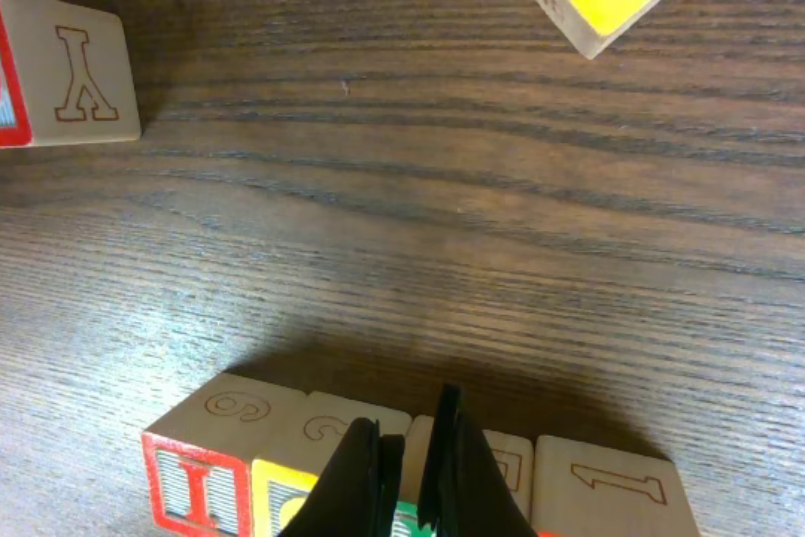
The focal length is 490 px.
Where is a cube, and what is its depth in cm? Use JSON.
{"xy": [610, 492], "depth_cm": 9.8}
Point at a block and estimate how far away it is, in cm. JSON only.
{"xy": [23, 66], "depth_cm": 9.7}
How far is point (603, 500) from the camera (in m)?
0.097
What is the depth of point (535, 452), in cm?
11.1
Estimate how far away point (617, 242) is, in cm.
9.8
